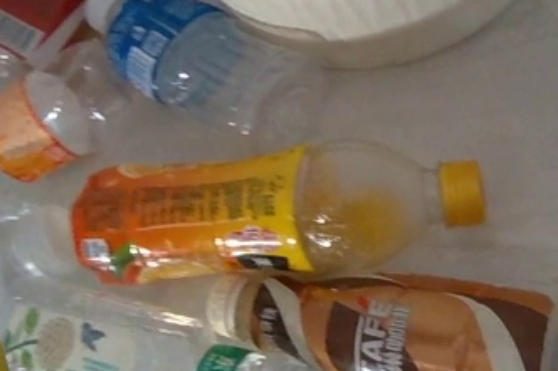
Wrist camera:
Q: If a push sent the orange juice bottle at x=264, y=209 sliding away from the brown coffee bottle at x=415, y=351, which direction would it head from the camera's viewpoint, right or left?
A: Left.
Q: If y increases upward from the bottom of the image, is the y of the orange juice bottle at x=264, y=209 minus the y of the brown coffee bottle at x=415, y=351 negative or positive?
A: Positive.
Q: From the camera's view, does putting your hand on the right side of the brown coffee bottle at x=415, y=351 and pushing move the brown coffee bottle at x=415, y=351 toward the orange juice bottle at x=264, y=209?
A: Yes.
